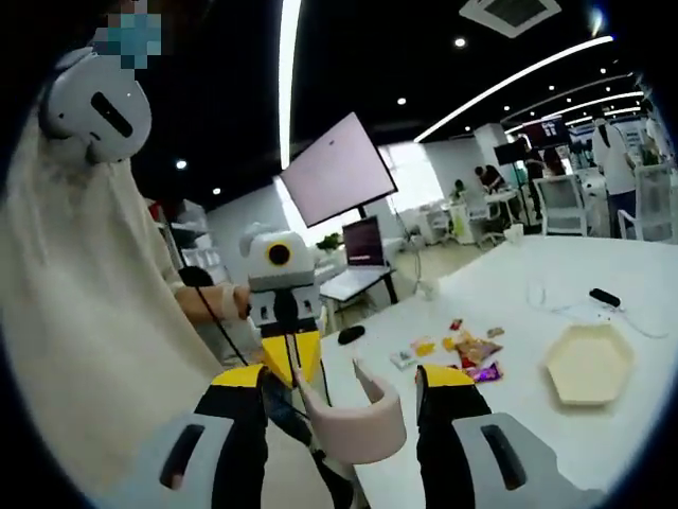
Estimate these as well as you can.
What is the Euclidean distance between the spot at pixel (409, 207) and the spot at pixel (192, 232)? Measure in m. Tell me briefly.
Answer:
About 4.61 m, straight-line.
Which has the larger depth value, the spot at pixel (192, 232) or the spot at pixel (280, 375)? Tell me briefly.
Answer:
The spot at pixel (192, 232) is deeper.
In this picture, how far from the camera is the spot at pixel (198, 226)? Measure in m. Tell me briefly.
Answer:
Estimated at 2.65 m.
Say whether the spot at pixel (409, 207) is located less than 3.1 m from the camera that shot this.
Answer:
Nope.
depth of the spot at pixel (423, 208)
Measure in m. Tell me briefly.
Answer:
Somewhere near 4.76 m.
